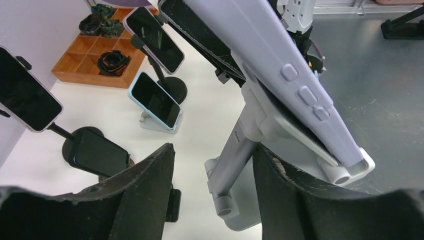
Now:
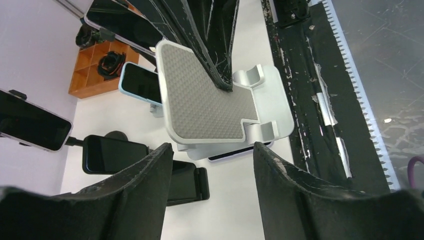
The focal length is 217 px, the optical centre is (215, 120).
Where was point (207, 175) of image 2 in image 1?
[180, 198]
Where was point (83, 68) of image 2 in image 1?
[76, 53]
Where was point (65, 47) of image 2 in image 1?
[64, 26]
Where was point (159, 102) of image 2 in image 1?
[157, 116]
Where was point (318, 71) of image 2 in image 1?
hidden
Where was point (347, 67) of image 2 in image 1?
hidden
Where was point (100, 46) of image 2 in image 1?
[104, 39]
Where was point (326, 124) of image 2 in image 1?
hidden
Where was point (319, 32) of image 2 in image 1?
hidden
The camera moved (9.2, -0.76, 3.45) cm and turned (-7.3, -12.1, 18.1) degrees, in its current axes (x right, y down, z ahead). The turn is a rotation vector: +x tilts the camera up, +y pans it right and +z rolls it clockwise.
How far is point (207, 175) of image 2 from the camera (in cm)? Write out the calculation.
Match in image 1: (180, 198)
Lens distortion: small
Without the rotation = (180, 198) rotated by (7.3, 12.1, -18.1) degrees = (247, 168)
Shift in x = 247 − 207 = 40 px
Pixels from centre = 247 − 215 = 32 px
Depth = (focal length × move right − pixels from centre × move ahead) ÷ shift = (217 × 9.2 − 32 × 3.45) ÷ 40 = (1996.4 − 110.4) ÷ 40 = 1886 ÷ 40 = 47.1 cm
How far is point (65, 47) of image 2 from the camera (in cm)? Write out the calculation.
Match in image 1: (64, 26)
Lens distortion: small
Without the rotation = (64, 26) rotated by (7.3, 12.1, -18.1) degrees = (95, 48)
Shift in x = 95 − 65 = 30 px
Pixels from centre = 95 − 215 = -120 px
Depth = (focal length × move right − pixels from centre × move ahead) ÷ shift = (217 × 9.2 − (-120) × 3.45) ÷ 30 = (1996.4 − (-414)) ÷ 30 = 2410.4 ÷ 30 = 80.3 cm
